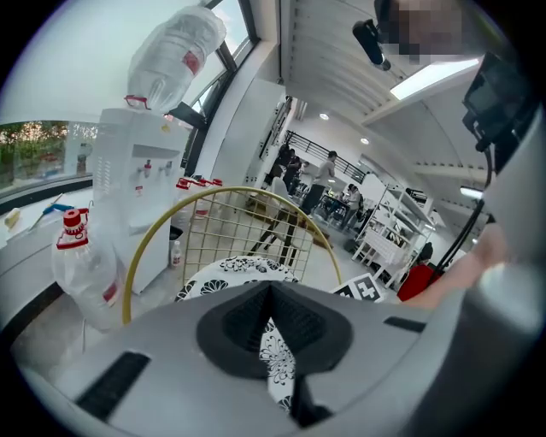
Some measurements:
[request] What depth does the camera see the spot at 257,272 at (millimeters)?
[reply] Approximately 370 mm.
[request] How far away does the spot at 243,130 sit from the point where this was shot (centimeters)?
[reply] 130.1 cm or so.
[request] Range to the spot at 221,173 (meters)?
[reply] Maybe 1.449 m.
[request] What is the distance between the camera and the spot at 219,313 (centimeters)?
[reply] The spot at 219,313 sits about 5.7 cm away.
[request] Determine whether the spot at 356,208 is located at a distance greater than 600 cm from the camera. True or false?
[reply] False.
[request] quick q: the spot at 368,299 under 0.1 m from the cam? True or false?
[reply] False.
